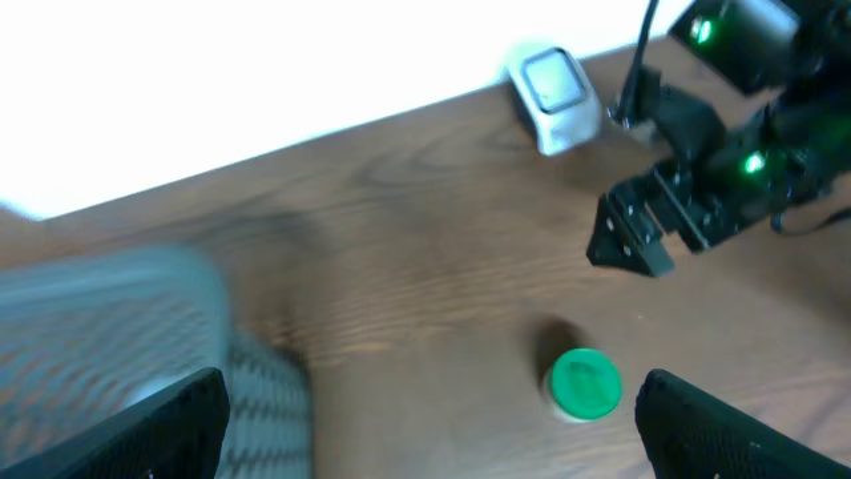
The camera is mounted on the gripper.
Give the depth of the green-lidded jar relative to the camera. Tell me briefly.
Close to 41.1 centimetres.

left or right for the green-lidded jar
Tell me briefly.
Right.

